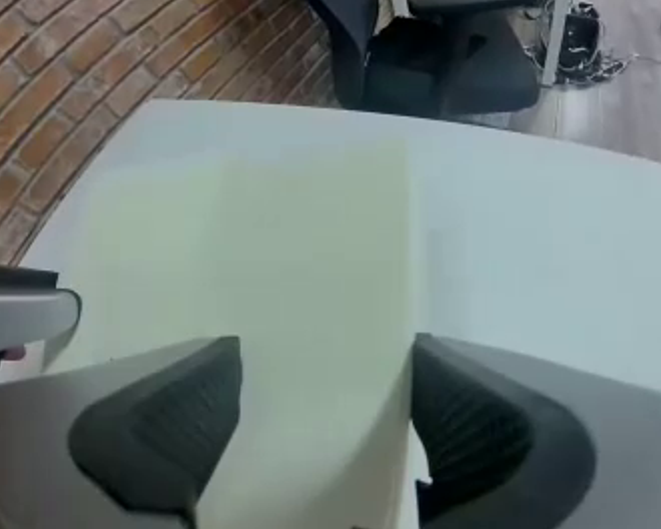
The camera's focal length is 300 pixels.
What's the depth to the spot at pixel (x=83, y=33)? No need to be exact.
About 34 cm from the camera.
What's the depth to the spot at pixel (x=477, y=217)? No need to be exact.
About 23 cm from the camera.
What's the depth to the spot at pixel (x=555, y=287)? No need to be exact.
About 20 cm from the camera.
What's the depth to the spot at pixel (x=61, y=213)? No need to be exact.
About 44 cm from the camera.
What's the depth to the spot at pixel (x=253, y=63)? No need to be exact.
About 68 cm from the camera.
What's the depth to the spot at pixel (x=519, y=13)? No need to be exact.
About 135 cm from the camera.
